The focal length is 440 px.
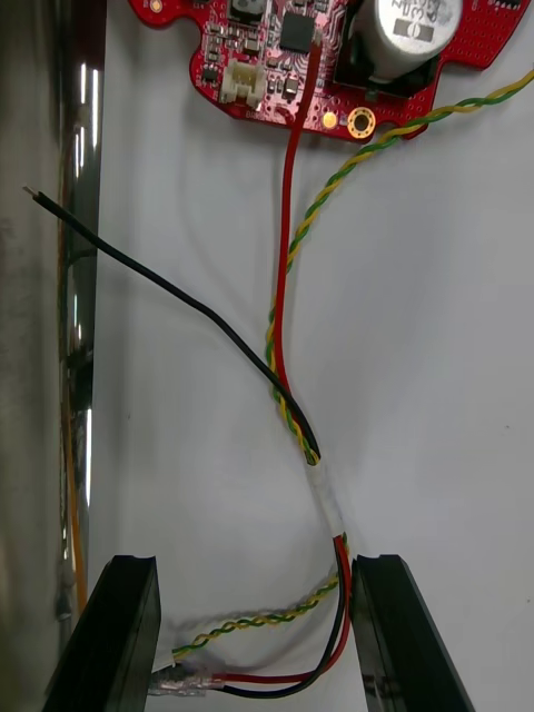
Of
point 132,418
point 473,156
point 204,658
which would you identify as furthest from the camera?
point 204,658

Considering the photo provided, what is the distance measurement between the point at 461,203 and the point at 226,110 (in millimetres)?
56

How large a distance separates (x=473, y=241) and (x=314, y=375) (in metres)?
0.049

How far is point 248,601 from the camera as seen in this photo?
0.441ft

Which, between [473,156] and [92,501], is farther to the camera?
[92,501]

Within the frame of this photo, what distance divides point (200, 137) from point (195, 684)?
0.162m

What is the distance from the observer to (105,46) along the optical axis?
3.73 inches

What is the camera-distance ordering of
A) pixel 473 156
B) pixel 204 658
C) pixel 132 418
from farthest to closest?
1. pixel 204 658
2. pixel 132 418
3. pixel 473 156

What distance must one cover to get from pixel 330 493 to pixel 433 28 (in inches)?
4.19

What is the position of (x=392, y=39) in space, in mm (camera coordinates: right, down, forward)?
(23, -53, 73)

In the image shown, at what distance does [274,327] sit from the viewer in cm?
10.9

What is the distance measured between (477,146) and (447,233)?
0.76 inches

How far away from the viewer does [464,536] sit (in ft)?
0.413

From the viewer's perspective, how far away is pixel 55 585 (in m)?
0.125

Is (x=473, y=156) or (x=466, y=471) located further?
(x=466, y=471)

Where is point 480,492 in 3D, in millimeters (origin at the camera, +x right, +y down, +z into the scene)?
(62, 38, 122)

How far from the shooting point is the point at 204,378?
11.5 centimetres

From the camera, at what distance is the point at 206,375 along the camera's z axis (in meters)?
0.114

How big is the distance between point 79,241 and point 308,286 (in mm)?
56

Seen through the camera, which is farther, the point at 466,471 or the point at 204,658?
the point at 204,658

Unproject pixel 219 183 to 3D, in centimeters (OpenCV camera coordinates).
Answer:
(-0.9, -4.0, 10.1)

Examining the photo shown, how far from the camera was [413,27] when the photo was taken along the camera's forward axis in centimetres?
7.3

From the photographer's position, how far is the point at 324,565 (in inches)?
5.12
